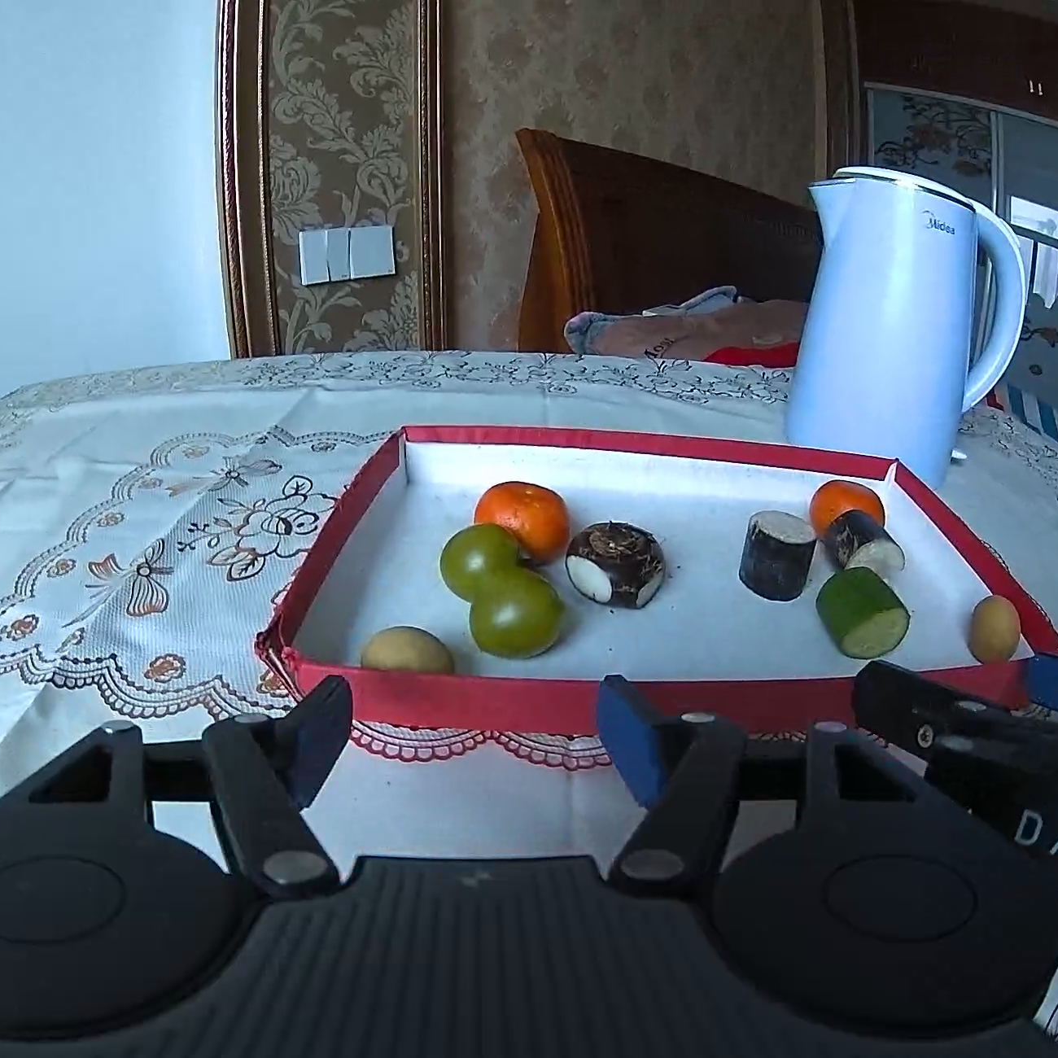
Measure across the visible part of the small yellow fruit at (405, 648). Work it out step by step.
True span ≈ 2.9 cm
Edge pixels: (363, 646), (450, 651)
Span in the image = sqrt((450 - 363)^2 + (651 - 646)^2) = 87 px
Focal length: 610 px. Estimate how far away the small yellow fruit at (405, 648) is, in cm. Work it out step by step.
Depth = focal length * true span / span in the image = 610 * 2.9 / 87 = 20.3 cm
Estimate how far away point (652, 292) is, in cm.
131.9
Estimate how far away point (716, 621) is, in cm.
24.3
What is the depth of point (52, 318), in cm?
73.4
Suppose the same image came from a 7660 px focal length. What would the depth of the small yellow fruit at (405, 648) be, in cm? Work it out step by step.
Depth = focal length * true span / span in the image = 7660 * 2.9 / 87 = 255.3 cm
